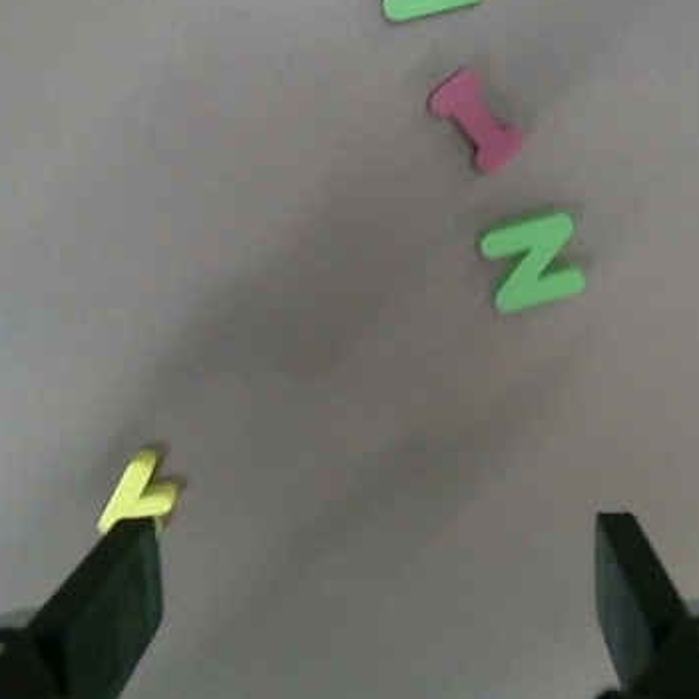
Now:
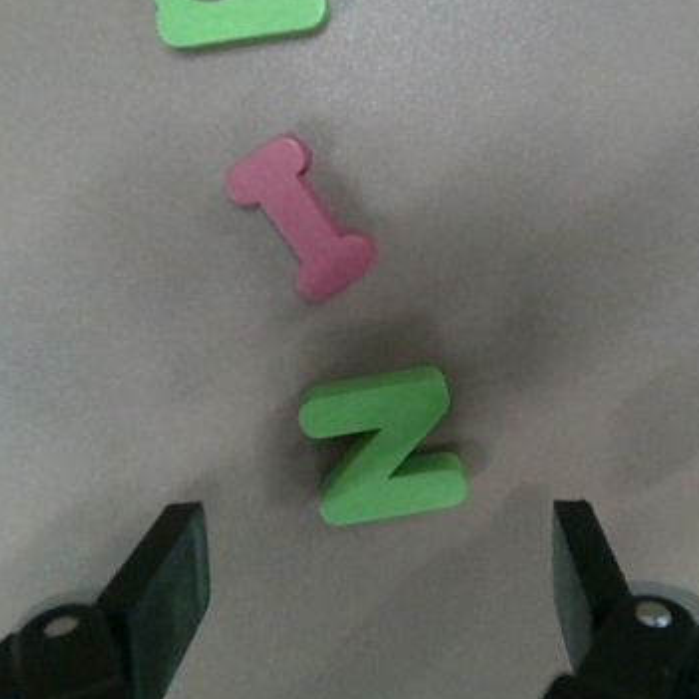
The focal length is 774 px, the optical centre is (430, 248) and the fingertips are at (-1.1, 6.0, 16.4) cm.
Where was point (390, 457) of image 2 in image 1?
[537, 266]
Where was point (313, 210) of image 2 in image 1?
[483, 114]
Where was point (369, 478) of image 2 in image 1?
[524, 280]
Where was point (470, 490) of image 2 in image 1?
[588, 283]
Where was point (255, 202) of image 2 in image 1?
[447, 113]
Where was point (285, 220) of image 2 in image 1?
[466, 122]
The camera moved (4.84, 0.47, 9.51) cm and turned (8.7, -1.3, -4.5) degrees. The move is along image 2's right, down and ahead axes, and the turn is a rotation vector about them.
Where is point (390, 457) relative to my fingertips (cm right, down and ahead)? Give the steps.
In image 1: (537, 266)
Lens distortion: small
Corrected for the turn = (537, 266) rotated by (-8.7, 1.3, 4.5) degrees = (550, 394)
Disparity in x = 550 - 390 = 160 px
Pixels from centre = 550 - 430 = 120 px
Depth = (focal length * move right - pixels from centre * move ahead) / disparity = (774 * 4.84 - 120 * 9.51) / 160 = (3746.16 - 1141.2) / 160 = 2604.96 / 160 = 16.3 cm
Right of the camera = (x - centre x) * depth / focal length = (390 - 430) * 16.3 / 774 = -0.8 cm
Down from the camera = (y - centre y) * depth / focal length = (457 - 248) * 16.3 / 774 = 4.4 cm
From the fingertips = (right, down, depth) - fingertips = (-0.8, 4.4, 16.3) - (-1.1, 6.0, 16.4) = (0.3, -1.6, -0.1) cm
If I closed now, would that point be between the fingertips? maybe
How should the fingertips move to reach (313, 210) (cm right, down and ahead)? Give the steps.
In image 1: (483, 114)
Lens distortion: small
Corrected for the turn = (483, 114) rotated by (-8.7, 1.3, 4.5) degrees = (505, 238)
Disparity in x = 505 - 313 = 192 px
Pixels from centre = 505 - 430 = 75 px
Depth = (focal length * move right - pixels from centre * move ahead) / disparity = (774 * 4.84 - 75 * 9.51) / 192 = (3746.16 - 713.25) / 192 = 3032.91 / 192 = 15.8 cm
Right of the camera = (x - centre x) * depth / focal length = (313 - 430) * 15.8 / 774 = -2.4 cm
Down from the camera = (y - centre y) * depth / focal length = (210 - 248) * 15.8 / 774 = -0.8 cm
From the fingertips = (right, down, depth) - fingertips = (-2.4, -0.8, 15.8) - (-1.1, 6.0, 16.4) = (-1.3, -6.8, -0.6) cm
If I closed now, would that point be between the fingertips? no
